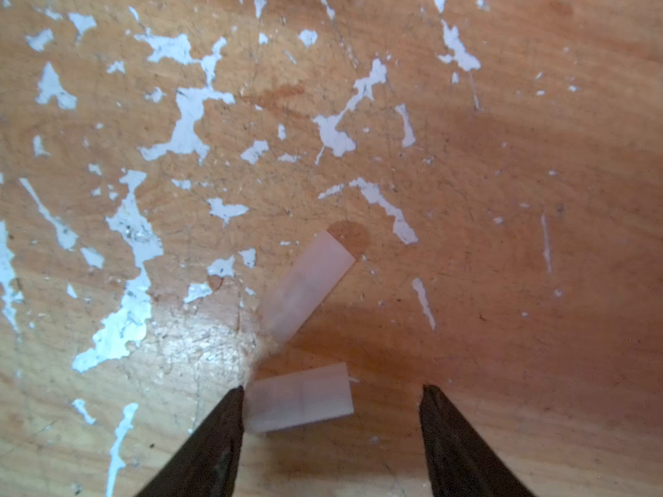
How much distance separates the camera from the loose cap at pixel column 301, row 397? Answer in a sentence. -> It's 94 mm away.
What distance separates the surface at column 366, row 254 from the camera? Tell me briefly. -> About 104 mm from the camera.
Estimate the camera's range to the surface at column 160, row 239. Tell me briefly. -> Roughly 103 mm.
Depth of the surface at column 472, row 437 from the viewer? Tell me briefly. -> Roughly 70 mm from the viewpoint.
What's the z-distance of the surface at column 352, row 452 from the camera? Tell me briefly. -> Maybe 106 mm.
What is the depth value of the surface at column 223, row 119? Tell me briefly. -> 102 mm or so.
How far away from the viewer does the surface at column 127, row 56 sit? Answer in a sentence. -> The depth is 100 mm.
